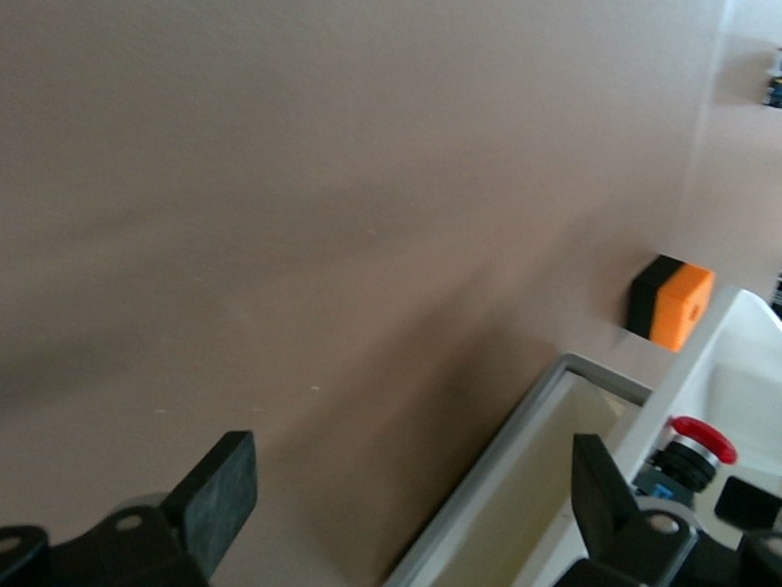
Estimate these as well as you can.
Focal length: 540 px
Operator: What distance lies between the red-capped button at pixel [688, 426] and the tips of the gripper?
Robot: About 0.214 m.
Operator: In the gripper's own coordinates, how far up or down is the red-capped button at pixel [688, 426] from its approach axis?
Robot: 0.048 m down.
